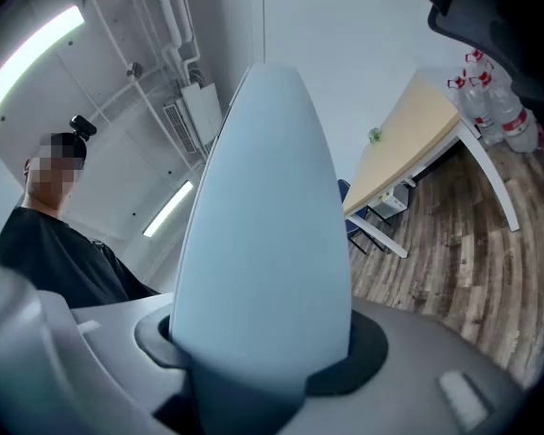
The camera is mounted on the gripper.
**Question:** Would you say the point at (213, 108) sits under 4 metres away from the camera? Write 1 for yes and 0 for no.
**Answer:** 1

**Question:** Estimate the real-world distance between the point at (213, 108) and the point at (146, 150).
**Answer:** 1.5 metres

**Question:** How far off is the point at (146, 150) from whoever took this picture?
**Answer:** 1.9 metres

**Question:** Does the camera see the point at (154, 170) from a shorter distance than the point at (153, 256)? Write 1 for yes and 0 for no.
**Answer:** 1

